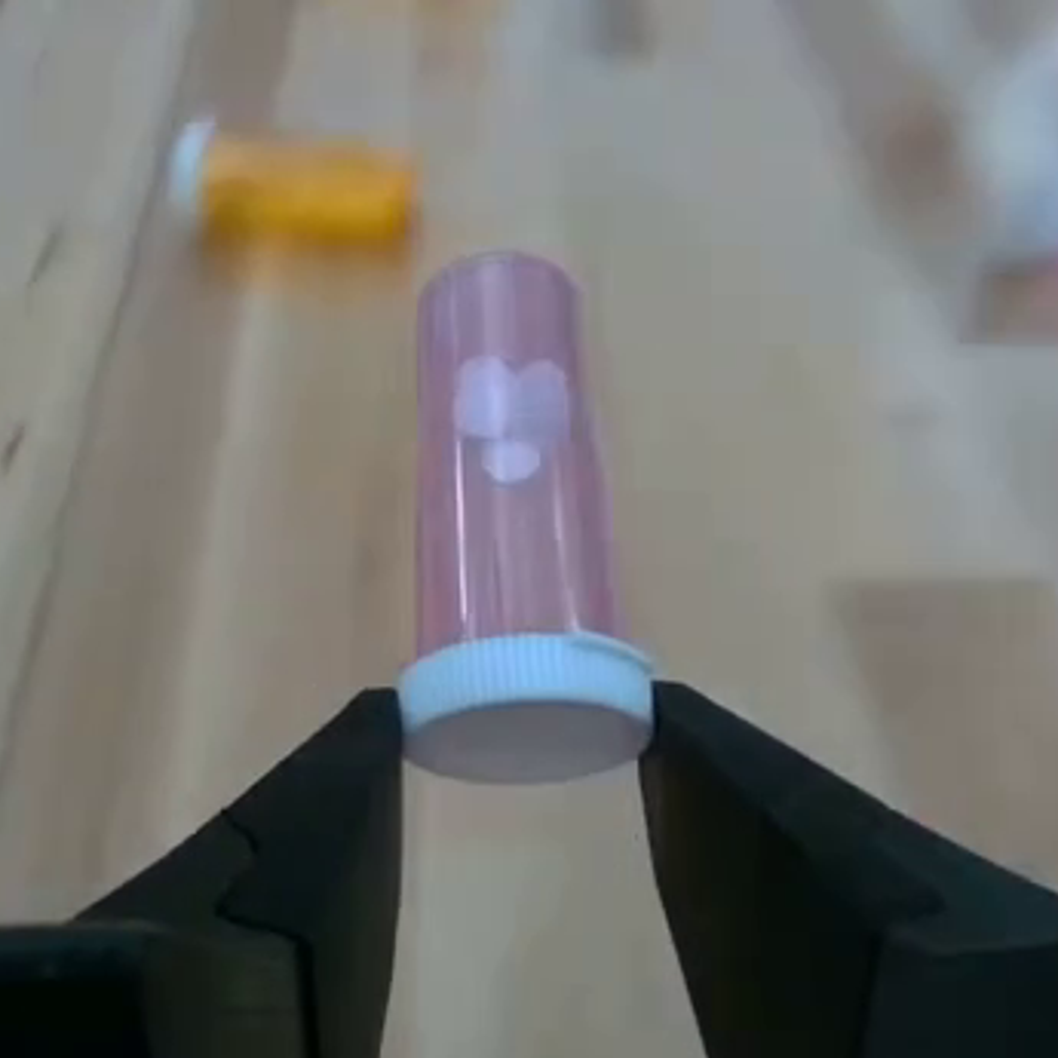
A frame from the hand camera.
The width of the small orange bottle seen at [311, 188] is 26 millimetres.
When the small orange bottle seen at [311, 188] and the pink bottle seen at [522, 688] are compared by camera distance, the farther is the small orange bottle.
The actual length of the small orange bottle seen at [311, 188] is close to 66 millimetres.
